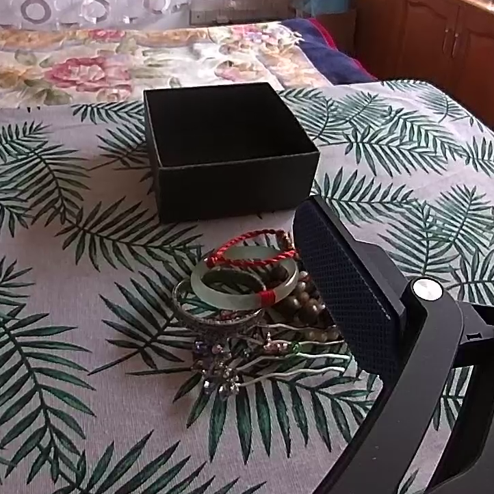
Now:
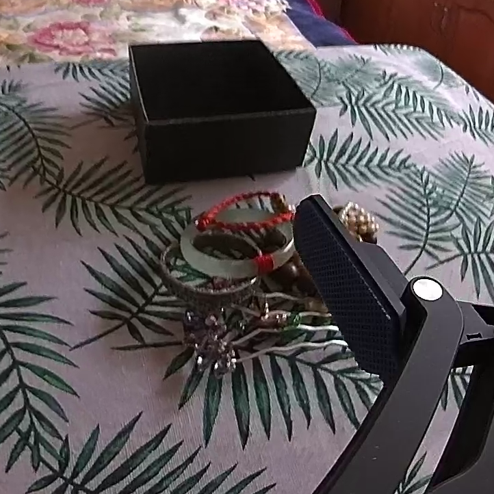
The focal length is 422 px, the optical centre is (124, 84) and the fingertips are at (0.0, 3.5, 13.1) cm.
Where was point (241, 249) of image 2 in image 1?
[248, 284]
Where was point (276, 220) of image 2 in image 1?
[280, 257]
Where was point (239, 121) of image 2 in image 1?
[249, 163]
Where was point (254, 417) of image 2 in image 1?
[255, 436]
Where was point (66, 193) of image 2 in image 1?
[85, 232]
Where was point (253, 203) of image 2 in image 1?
[260, 241]
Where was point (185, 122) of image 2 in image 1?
[197, 166]
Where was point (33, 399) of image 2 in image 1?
[53, 418]
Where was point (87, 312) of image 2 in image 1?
[105, 341]
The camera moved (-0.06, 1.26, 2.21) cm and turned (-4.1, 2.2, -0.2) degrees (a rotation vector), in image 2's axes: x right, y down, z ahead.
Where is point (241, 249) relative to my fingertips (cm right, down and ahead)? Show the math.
In image 1: (248, 284)
Lens distortion: too large to triangulate
Depth ~ 24.6 cm
Right of the camera ~ 7.4 cm
Down from the camera ~ 10.5 cm
Offset = (right, down, depth) - fingertips = (7.4, 10.5, 24.6) - (0.0, 3.5, 13.1) = (7.4, 7.0, 11.5) cm
Between the fingers? no
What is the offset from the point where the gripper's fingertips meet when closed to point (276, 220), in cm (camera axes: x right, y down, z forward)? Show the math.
In image 1: (280, 257)
Lens distortion: too large to triangulate
Depth ~ 24.4 cm
Right of the camera ~ 9.5 cm
Down from the camera ~ 8.6 cm
Offset = (right, down, depth) - fingertips = (9.5, 8.6, 24.4) - (0.0, 3.5, 13.1) = (9.5, 5.1, 11.3) cm
Between the fingers? no
